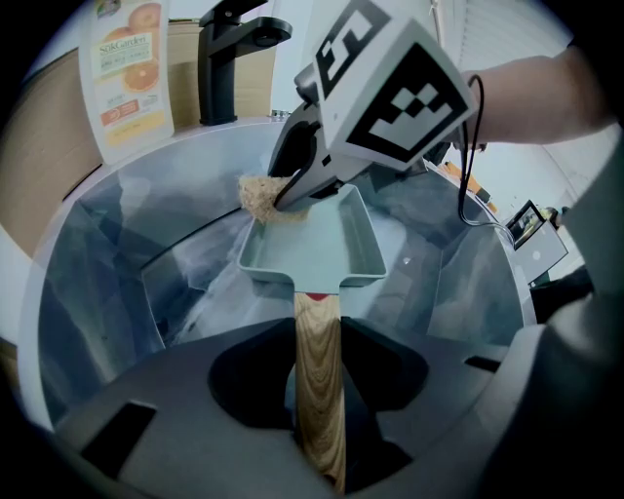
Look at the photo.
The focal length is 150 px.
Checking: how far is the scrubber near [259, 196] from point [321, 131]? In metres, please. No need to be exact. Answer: 0.09
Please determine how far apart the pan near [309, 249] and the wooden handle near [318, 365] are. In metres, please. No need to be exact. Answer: 0.15
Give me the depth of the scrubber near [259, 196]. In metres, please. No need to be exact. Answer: 0.15
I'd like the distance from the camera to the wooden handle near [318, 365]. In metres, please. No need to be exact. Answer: 0.08
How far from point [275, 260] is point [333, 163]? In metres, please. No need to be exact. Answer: 0.13
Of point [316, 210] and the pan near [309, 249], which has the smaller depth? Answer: pan near [309, 249]
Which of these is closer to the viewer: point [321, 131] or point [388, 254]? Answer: point [321, 131]
